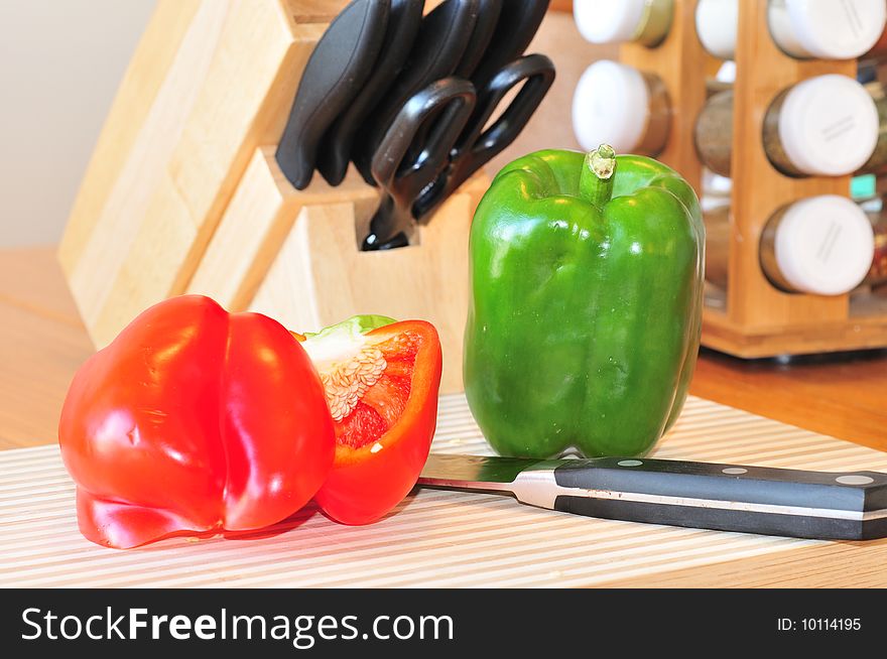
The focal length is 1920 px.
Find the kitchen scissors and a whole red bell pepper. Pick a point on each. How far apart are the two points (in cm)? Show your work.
Kitchen scissors: at (449, 143), depth ≈ 73.9 cm
Whole red bell pepper: at (194, 426), depth ≈ 61.4 cm
Offset in the image plane ≈ 13.1 cm
Depth offset = 73.9 - 61.4 = 12.5 cm
Total distance = √(offset in the image plane² + depth offset²) = √(13.1² + 12.5²) = 18.1 cm
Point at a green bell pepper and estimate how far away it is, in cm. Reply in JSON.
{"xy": [582, 302], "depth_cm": 69.5}
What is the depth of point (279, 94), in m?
0.769
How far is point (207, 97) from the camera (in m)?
0.807
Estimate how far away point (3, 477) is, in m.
0.701
